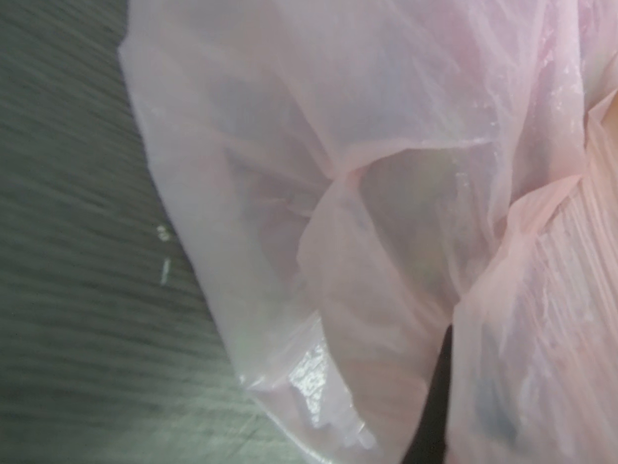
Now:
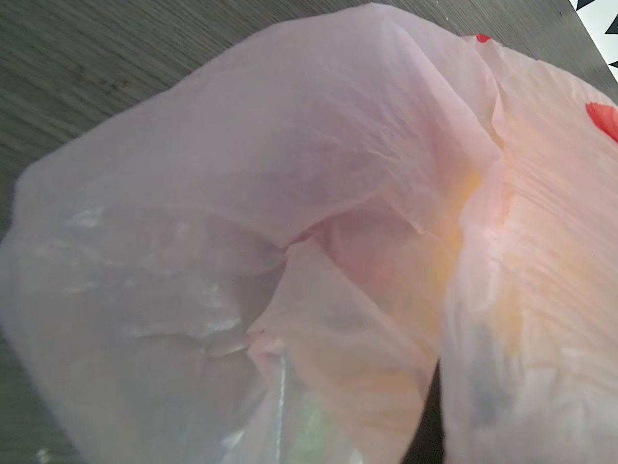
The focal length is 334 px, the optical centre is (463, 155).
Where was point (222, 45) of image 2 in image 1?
out of view
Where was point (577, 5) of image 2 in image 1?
out of view
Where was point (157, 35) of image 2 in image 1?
out of view
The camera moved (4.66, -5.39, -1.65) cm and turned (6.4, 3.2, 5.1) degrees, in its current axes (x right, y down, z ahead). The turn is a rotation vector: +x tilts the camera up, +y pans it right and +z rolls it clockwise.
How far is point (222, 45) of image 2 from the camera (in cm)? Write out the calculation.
Match in image 1: out of view, so can't triangulate
Depth by eye ~ 17.2 cm
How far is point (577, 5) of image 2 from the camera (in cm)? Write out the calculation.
Match in image 1: out of view, so can't triangulate
Depth by eye ~ 54.2 cm
